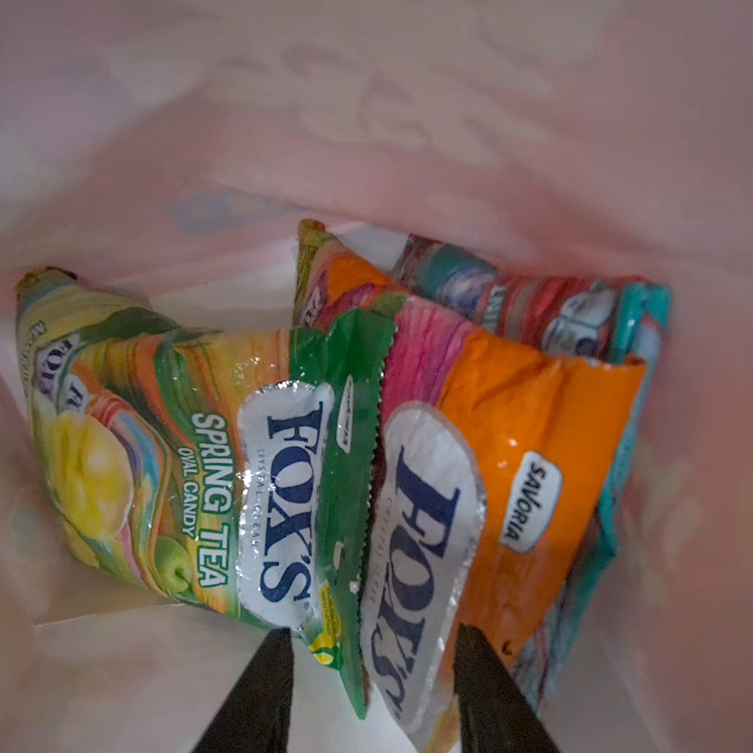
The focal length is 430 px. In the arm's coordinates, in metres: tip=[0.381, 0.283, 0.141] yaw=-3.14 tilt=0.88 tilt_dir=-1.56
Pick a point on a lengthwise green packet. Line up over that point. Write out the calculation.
Lengthwise green packet: at (205, 437)
Where the gripper would land: (368, 641)
Error right in the image: about -0.061 m
Error up in the image: about 0.063 m
Image right, in the arm's axes = (cos(yaw), sin(yaw)) = (cos(-3.14), sin(-3.14)) = (-1.000, -0.002)
Image up, in the arm's axes = (-sin(yaw), cos(yaw)) = (0.002, -1.000)
Move = error right * image right + error up * image up = -0.061 * (-1.000, -0.002) + 0.063 * (0.002, -1.000) = (0.061, -0.063) m
New position = tip + move = (0.381, 0.283) + (0.061, -0.063) = (0.442, 0.220) m
Distance to move = sqrt(0.061^2 + (-0.063)^2) = 0.088 m
Lined up before moving (within 0.02 m)? 0.088 >= 0.02, so no
